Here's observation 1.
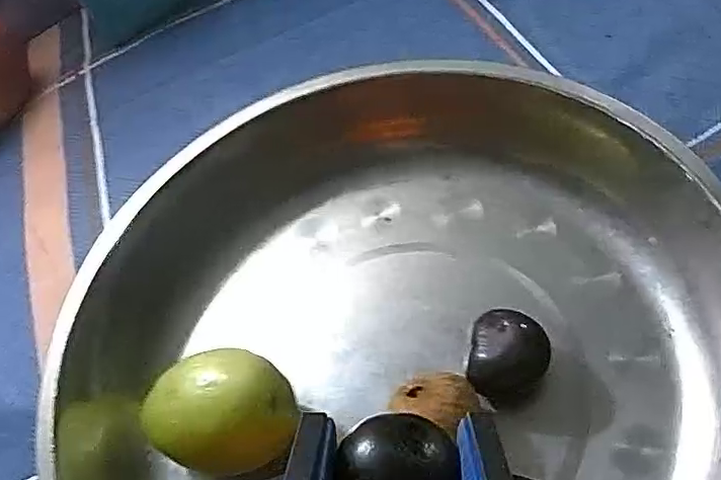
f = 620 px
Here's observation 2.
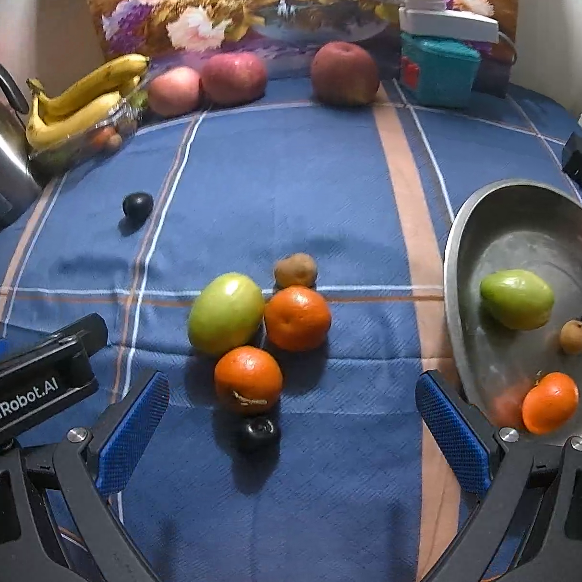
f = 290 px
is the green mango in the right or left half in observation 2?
Right.
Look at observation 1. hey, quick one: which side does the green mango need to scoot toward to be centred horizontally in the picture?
Right.
